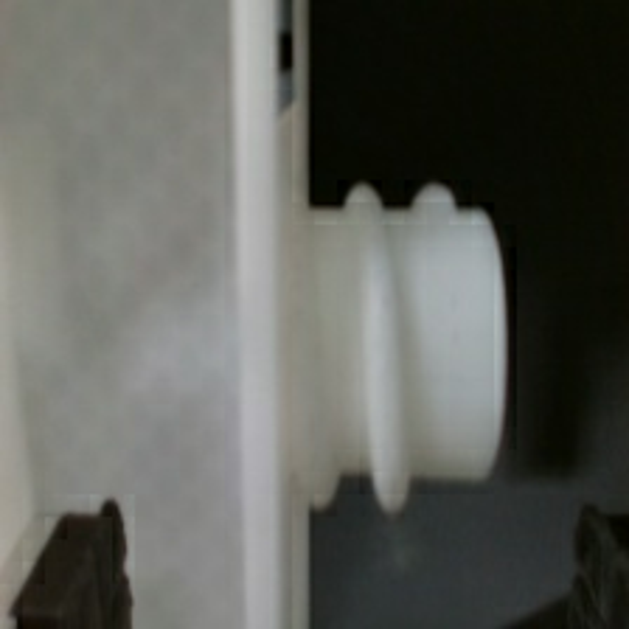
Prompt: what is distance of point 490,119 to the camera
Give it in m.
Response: 0.083

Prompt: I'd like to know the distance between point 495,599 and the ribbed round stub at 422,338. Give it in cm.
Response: 6.4

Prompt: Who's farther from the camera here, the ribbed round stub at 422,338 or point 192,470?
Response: point 192,470

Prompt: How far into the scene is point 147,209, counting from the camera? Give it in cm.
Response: 8.8

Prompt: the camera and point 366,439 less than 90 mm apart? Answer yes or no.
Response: yes

